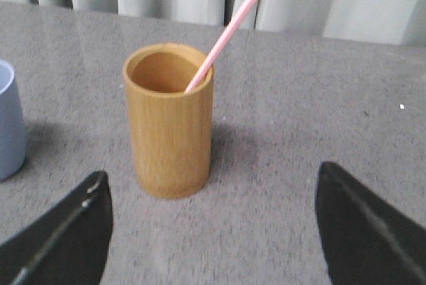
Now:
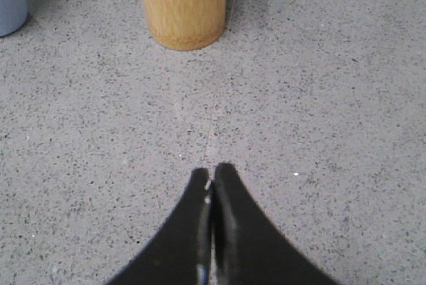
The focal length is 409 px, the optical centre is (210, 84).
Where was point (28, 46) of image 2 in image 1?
[21, 193]
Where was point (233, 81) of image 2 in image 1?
[221, 239]
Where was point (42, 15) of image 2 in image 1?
[38, 160]
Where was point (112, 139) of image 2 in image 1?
out of view
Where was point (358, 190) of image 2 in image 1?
out of view
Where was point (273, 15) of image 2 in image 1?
[261, 167]
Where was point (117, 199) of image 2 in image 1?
out of view
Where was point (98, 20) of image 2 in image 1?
[93, 167]
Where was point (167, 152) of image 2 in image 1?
out of view
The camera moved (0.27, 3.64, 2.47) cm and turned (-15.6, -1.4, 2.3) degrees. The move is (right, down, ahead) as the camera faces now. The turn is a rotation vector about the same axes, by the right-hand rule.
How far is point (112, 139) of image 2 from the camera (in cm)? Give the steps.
Same point in image 1: out of view, so can't triangulate
Depth by eye ~ 33.6 cm
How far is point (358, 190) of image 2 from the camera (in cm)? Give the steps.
Same point in image 1: out of view, so can't triangulate
Depth by eye ~ 30.7 cm
